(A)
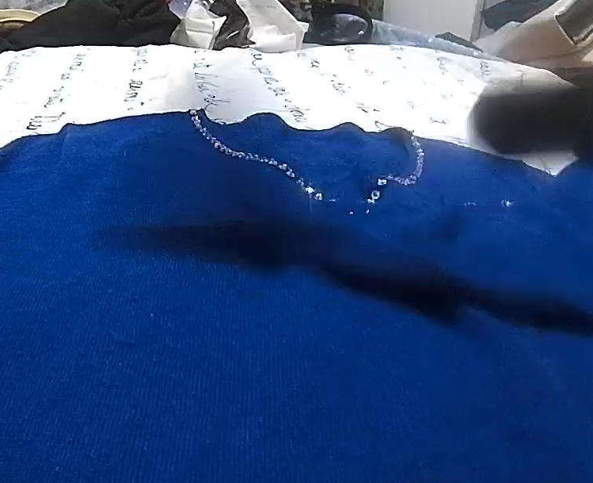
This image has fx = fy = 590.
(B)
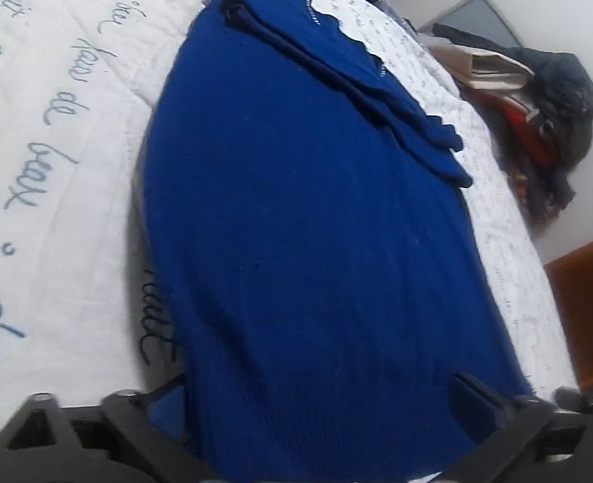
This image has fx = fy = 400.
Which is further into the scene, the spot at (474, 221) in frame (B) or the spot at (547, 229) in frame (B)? spot at (547, 229) in frame (B)
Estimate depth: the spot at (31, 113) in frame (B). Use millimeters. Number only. 141
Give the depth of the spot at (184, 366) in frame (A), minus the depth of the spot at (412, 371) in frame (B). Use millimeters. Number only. -62
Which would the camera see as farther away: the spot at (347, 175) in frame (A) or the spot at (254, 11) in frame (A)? spot at (254, 11) in frame (A)
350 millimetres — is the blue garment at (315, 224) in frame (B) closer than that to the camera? Yes
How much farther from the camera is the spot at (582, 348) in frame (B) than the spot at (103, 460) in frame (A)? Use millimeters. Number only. 1732
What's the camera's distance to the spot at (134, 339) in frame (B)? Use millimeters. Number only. 136
